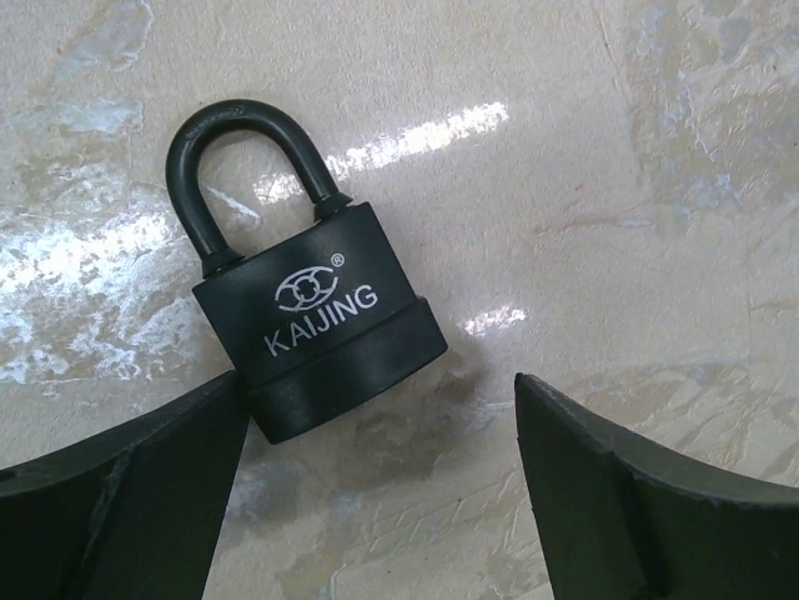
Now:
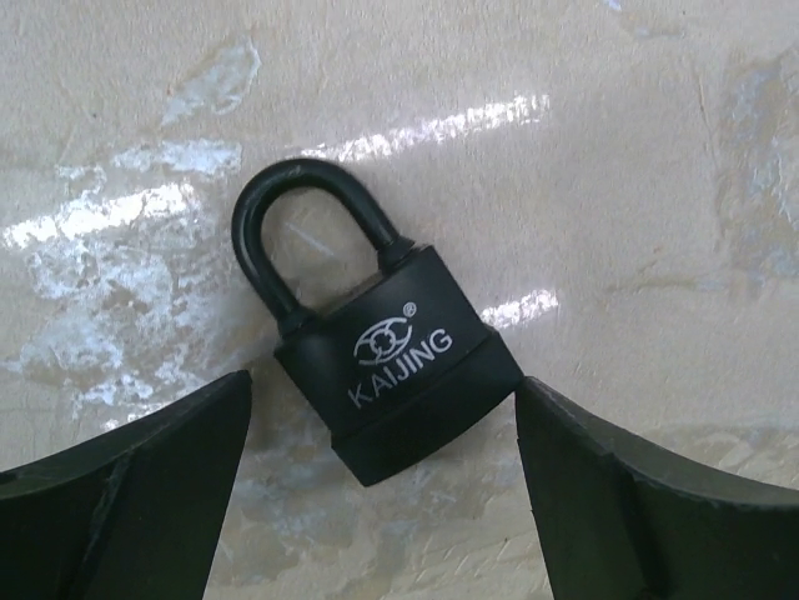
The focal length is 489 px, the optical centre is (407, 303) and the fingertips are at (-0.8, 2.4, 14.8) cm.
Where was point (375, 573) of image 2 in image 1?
[325, 546]
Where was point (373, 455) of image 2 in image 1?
[288, 408]
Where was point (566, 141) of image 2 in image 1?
[474, 84]
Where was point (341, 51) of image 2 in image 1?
[236, 3]
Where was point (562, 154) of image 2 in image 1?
[472, 96]
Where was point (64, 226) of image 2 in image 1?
out of view
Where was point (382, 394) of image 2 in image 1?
[300, 344]
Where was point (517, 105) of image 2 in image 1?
[422, 49]
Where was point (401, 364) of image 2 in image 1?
[322, 315]
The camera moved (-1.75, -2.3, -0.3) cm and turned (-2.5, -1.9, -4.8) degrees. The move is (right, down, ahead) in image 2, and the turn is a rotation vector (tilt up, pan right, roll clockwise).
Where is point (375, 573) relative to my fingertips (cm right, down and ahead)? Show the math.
Same point in image 1: (325, 546)
Lens distortion: small
Corrected for the turn = (325, 546) rotated by (2.5, 1.9, 4.8) degrees = (324, 512)
Shift in y = 512 − 573 = -61 px
Pixels from centre = 512 − 303 = 209 px
Depth = (focal length × move down − pixels from centre × move ahead) / shift = (489 × (-2.3) − 209 × (-0.3)) / (-61) = (-1124.7 − (-62.7)) / (-61) = -1062 / (-61) = 17.4 cm
Right of the camera = (x − centre x) × depth / focal length = (375 − 407) × 17.4 / 489 = -1.1 cm
Down from the camera = (y − centre y) × depth / focal length = (573 − 303) × 17.4 / 489 = 9.6 cm
Offset = (right, down, depth) − fingertips = (-1.1, 9.6, 17.4) − (-0.8, 2.4, 14.8) = (-0.3, 7.2, 2.6) cm
Would closing now pinch that exact spot? no
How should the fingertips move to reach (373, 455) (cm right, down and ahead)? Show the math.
Same point in image 1: (288, 408)
Lens distortion: small
Corrected for the turn = (288, 408) rotated by (2.5, 1.9, 4.8) degrees = (299, 376)
Shift in y = 376 − 455 = -79 px
Pixels from centre = 376 − 303 = 73 px
Depth = (focal length × move down − pixels from centre × move ahead) / shift = (489 × (-2.3) − 73 × (-0.3)) / (-79) = (-1124.7 − (-21.9)) / (-79) = -1102.8 / (-79) = 14.0 cm
Right of the camera = (x − centre x) × depth / focal length = (373 − 407) × 14.0 / 489 = -1.0 cm
Down from the camera = (y − centre y) × depth / focal length = (455 − 303) × 14.0 / 489 = 4.4 cm
Offset = (right, down, depth) − fingertips = (-1.0, 4.4, 14.0) − (-0.8, 2.4, 14.8) = (-0.2, 2.0, -0.8) cm
Would closing now pinch that exact spot? yes
